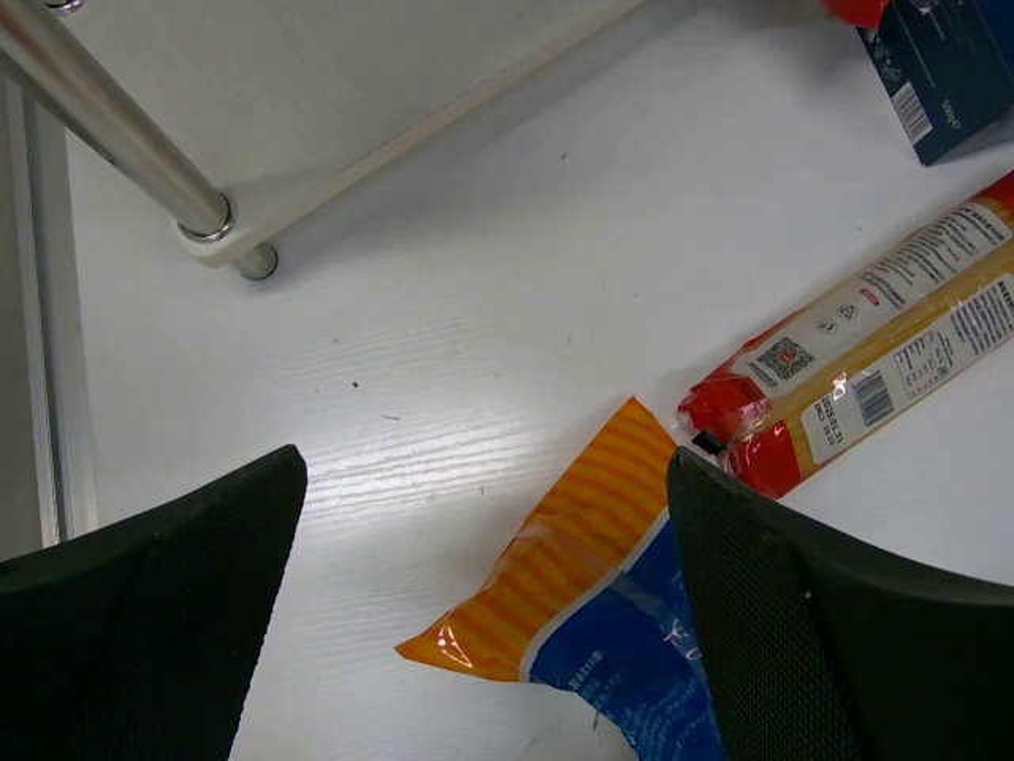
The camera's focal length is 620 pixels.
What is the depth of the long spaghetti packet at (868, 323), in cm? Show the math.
True size ≈ 7.9 cm
Edge pixels: (841, 283), (920, 398)
Size in the image = sqrt((920 - 841)^2 + (398 - 283)^2) = 140 px
Distance from the camera = focal length * true size / size in the image = 620 * 7.9 / 140 = 35.0 cm
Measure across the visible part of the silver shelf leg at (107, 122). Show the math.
True size ≈ 2.3 cm
Edge pixels: (87, 142), (132, 100)
Size in the image = sqrt((132 - 87)^2 + (142 - 100)^2) = 62 px
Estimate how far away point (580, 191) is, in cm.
39.2
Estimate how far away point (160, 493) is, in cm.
35.5
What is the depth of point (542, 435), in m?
0.36
